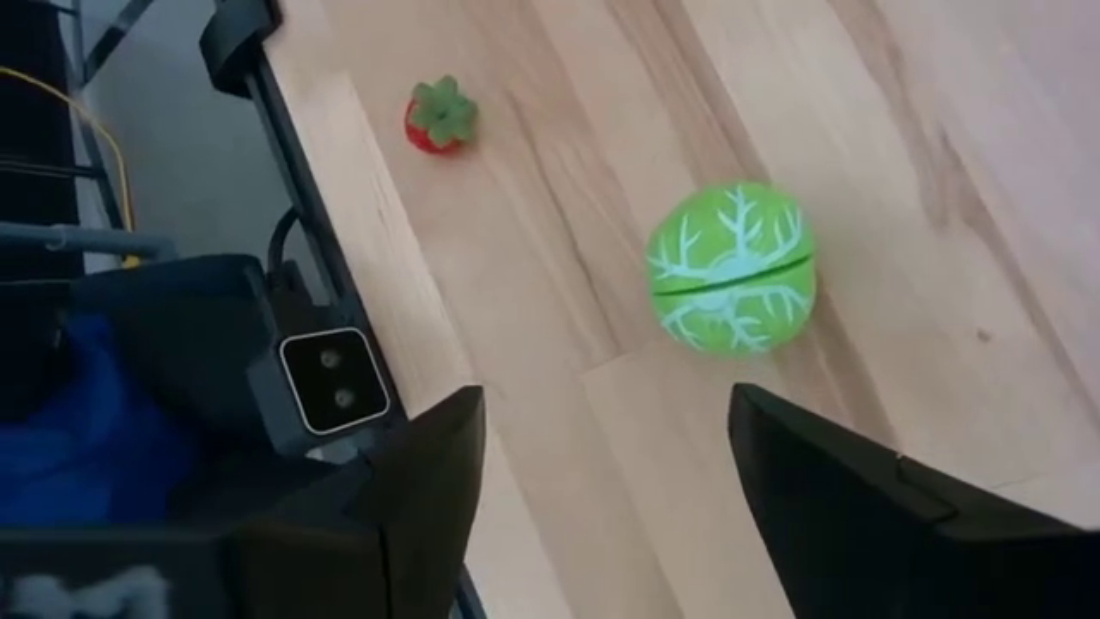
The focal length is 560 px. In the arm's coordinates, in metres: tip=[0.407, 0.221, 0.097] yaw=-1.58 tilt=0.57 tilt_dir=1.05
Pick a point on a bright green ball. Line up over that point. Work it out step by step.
Bright green ball: pixel (731, 243)
Going straight down, the gripper lands at: (694, 357)
Offset right in the image ≈ 0.012 m
Offset up in the image ≈ 0.033 m
Image right, in the arm's axes = (cos(yaw), sin(yaw)) = (cos(-1.58), sin(-1.58)) = (-0.009, -1.000)
Image up, in the arm's axes = (-sin(yaw), cos(yaw)) = (1.000, -0.009)
Move = offset right × image right + offset up × image up = 0.012 × (-0.009, -1.000) + 0.033 × (1.000, -0.009) = (0.033, -0.012) m
Target = tip + move = (0.407, 0.221) + (0.033, -0.012) = (0.440, 0.209) m
Distance to move = √(0.033² + (-0.012)²) = 0.035 m
Already lined up (within 0.02 m)? 0.035 ≥ 0.02, so no
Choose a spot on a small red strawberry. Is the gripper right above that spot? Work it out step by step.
Small red strawberry: pixel (440, 112)
Going straight down, the gripper lands at: (694, 357)
Offset right in the image ≈ -0.106 m
Offset up in the image ≈ 0.087 m
Image right, in the arm's axes = (cos(yaw), sin(yaw)) = (cos(-1.58), sin(-1.58)) = (-0.009, -1.000)
Image up, in the arm's axes = (-sin(yaw), cos(yaw)) = (1.000, -0.009)
Move = offset right × image right + offset up × image up = -0.106 × (-0.009, -1.000) + 0.087 × (1.000, -0.009) = (0.088, 0.105) m
Target = tip + move = (0.407, 0.221) + (0.088, 0.105) = (0.495, 0.326) m
Distance to move = √(0.088² + 0.105²) = 0.137 m
Lined up (within 0.02 m)? 0.137 ≥ 0.02, so no
